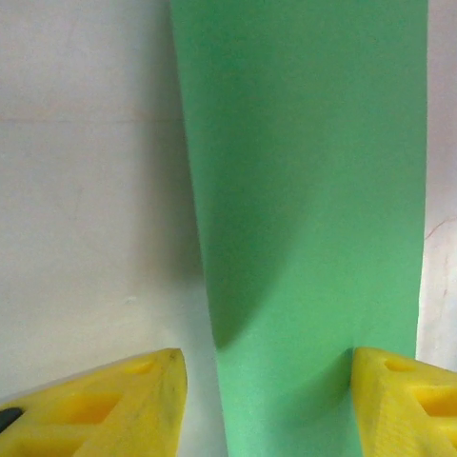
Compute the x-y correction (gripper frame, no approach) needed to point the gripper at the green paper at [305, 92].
0.3 inches to the right / 2.5 inches up

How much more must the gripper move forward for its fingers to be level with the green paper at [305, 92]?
0.8 inches

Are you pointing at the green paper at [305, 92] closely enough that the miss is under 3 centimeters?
No

